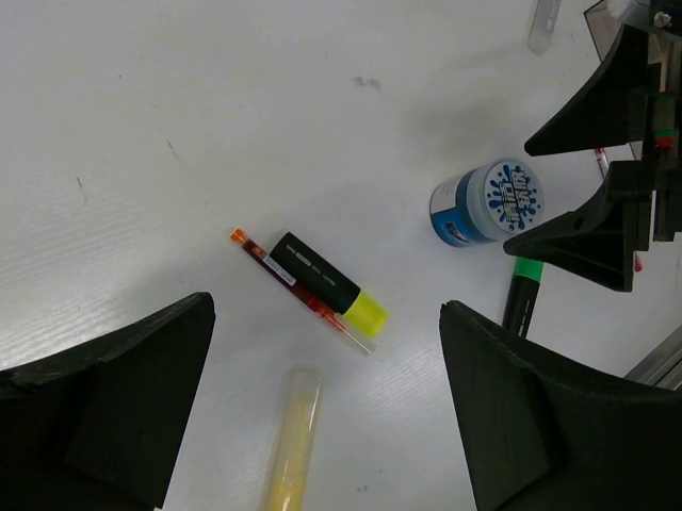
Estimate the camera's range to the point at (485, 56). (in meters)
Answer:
Approximately 0.421m.
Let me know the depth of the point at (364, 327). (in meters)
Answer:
Approximately 0.328m.
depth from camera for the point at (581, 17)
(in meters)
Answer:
Approximately 0.485m.
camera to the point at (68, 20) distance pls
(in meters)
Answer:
Approximately 0.279m.
